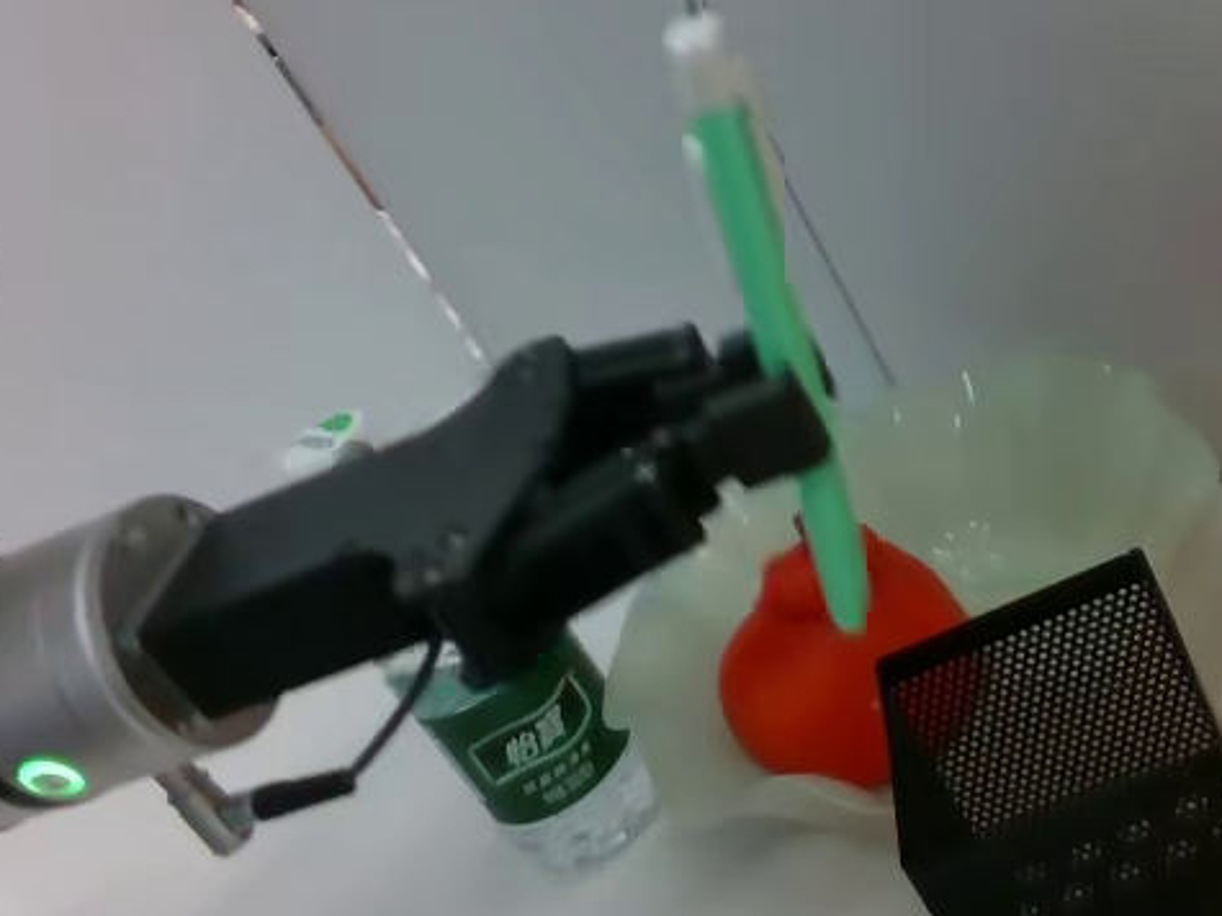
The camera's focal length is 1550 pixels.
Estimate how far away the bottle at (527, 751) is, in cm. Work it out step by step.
True span: about 5.2 cm
Endpoints: (477, 792), (600, 695)
Span in pixels = sqrt((600 - 477)^2 + (792 - 695)^2) = 157 px
Depth = focal length * true span / span in pixels = 1550 * 5.2 / 157 = 51.3 cm
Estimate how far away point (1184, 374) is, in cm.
53.8
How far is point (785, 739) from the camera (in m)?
0.49
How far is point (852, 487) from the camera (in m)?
0.60
